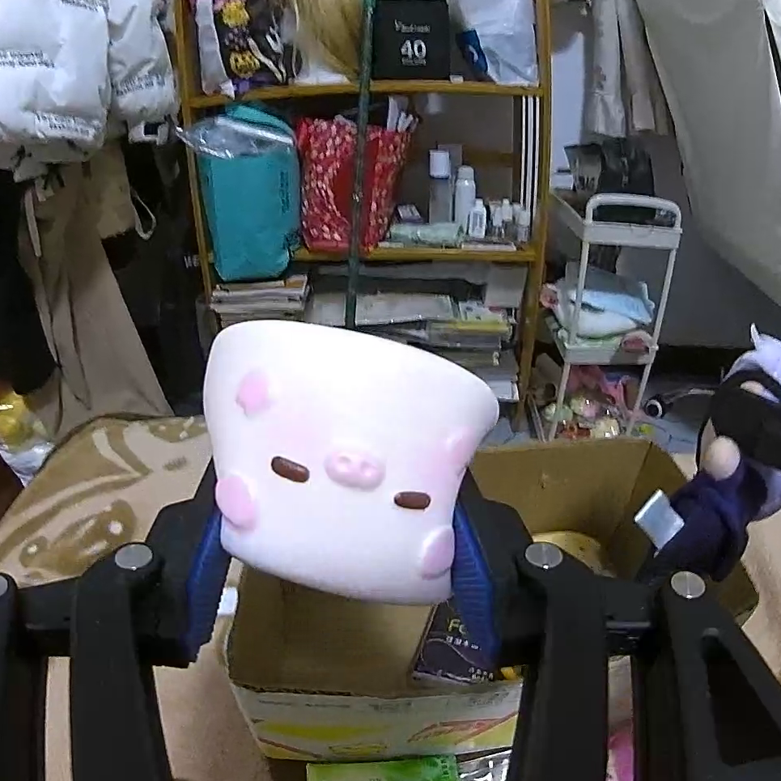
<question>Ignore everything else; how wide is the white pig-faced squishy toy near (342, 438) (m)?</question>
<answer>Close to 0.054m.</answer>
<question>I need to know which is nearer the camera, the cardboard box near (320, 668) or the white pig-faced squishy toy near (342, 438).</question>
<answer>The white pig-faced squishy toy is the nearer one.</answer>
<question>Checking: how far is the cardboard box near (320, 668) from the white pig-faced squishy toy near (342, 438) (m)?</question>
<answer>About 0.235m.</answer>
